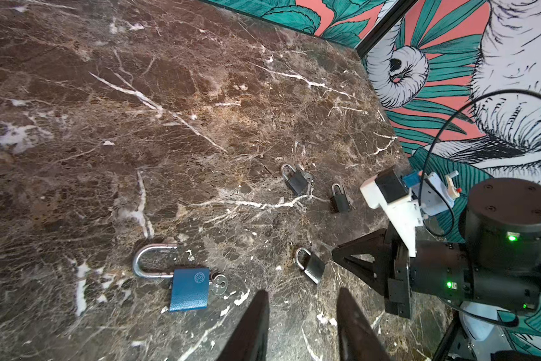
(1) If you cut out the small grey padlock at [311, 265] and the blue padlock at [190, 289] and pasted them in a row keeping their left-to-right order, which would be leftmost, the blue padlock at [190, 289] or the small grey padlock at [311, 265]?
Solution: the blue padlock
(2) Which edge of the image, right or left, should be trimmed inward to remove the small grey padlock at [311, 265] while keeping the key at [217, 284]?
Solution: right
